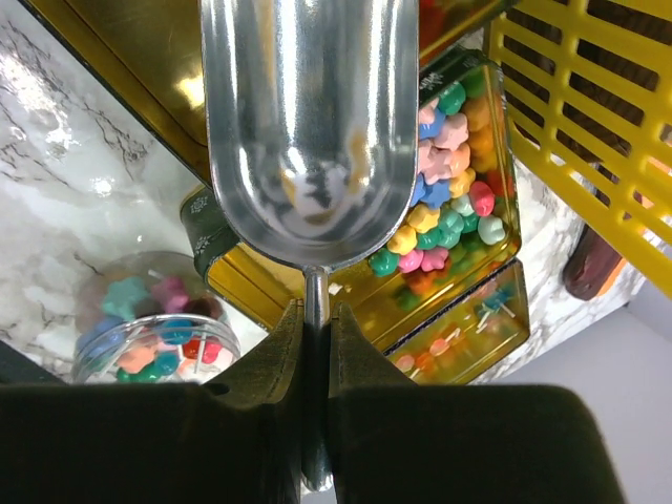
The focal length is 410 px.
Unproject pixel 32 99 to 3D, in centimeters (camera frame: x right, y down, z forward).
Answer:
(-12.2, -6.2, 16.2)

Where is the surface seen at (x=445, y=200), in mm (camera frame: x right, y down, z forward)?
(73, -37, 281)

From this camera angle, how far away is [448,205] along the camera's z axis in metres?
0.303

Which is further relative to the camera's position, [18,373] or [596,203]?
[18,373]

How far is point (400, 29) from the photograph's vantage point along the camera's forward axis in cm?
10.6

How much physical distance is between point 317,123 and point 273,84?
0.015m

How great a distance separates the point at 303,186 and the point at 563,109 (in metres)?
0.161

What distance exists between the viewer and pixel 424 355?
45.0 centimetres

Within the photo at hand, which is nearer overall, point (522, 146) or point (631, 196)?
point (631, 196)

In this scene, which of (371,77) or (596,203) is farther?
(596,203)

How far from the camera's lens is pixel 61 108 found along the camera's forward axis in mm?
168

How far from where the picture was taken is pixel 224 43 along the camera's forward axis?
10.5cm

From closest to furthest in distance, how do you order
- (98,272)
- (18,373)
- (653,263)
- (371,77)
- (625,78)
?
1. (371,77)
2. (625,78)
3. (653,263)
4. (98,272)
5. (18,373)

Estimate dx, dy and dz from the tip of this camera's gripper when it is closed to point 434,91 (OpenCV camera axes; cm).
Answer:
(4.8, -9.2, 3.3)

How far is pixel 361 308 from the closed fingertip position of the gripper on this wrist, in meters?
0.187

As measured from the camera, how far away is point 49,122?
0.169 meters

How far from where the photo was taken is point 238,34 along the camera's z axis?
10.4cm

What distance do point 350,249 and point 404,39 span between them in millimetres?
57

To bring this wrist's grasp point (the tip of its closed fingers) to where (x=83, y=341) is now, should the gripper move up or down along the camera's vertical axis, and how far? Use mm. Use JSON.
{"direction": "down", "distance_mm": 23}

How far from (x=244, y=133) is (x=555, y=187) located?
7.35 inches

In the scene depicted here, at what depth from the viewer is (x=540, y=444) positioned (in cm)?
3.0

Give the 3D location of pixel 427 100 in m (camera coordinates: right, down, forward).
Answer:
(0.039, -0.068, 0.181)

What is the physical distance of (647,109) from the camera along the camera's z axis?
0.156 meters

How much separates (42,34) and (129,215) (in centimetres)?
8.6

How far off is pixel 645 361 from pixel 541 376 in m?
0.173

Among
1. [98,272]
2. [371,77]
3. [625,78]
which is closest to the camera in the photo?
[371,77]

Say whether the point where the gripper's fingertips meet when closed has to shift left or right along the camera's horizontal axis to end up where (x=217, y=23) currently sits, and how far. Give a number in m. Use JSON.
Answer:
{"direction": "left", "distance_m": 0.025}
